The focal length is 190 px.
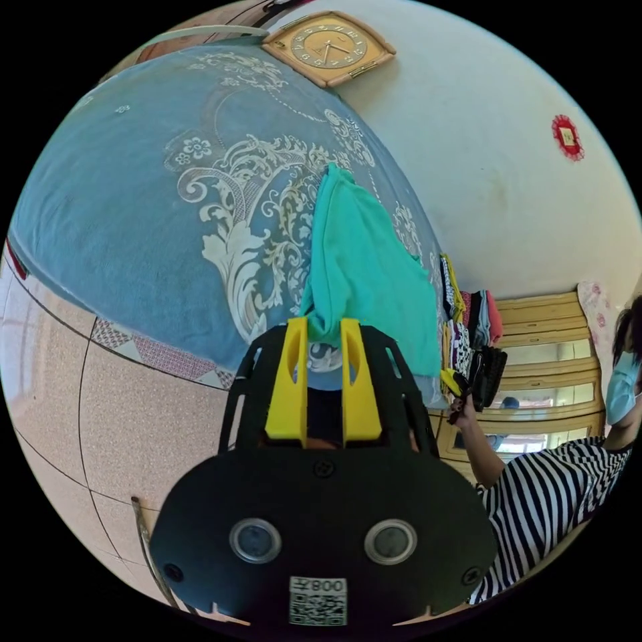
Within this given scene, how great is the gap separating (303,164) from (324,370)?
0.40 meters

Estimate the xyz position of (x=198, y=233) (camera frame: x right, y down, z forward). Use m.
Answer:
(-0.145, -0.106, 0.173)

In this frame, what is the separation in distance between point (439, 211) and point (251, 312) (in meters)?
1.47

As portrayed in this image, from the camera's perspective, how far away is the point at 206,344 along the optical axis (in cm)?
19.5

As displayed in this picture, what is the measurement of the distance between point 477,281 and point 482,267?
0.25m

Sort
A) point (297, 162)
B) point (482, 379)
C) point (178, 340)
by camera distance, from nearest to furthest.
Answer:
point (178, 340)
point (297, 162)
point (482, 379)

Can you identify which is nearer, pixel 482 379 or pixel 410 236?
pixel 410 236

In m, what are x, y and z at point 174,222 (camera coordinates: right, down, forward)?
(-0.168, -0.116, 0.151)

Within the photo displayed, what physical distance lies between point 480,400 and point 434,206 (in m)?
1.49

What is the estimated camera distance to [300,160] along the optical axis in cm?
29.4

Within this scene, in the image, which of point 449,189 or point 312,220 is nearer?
point 312,220

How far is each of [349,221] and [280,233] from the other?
0.17 m

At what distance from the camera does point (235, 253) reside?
207mm

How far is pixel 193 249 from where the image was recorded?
0.557 feet

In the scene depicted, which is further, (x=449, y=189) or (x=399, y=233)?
(x=449, y=189)

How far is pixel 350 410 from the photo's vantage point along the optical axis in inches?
2.71

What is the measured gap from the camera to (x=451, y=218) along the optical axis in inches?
41.47

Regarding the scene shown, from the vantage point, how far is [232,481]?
0.04m

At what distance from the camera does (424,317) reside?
2.224 ft

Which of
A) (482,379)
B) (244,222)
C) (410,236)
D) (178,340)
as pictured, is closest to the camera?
(178,340)

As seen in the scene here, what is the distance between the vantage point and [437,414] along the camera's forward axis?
180.3 cm

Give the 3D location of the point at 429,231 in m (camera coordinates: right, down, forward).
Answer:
(0.717, -0.638, 1.069)

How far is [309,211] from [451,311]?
1.22 m
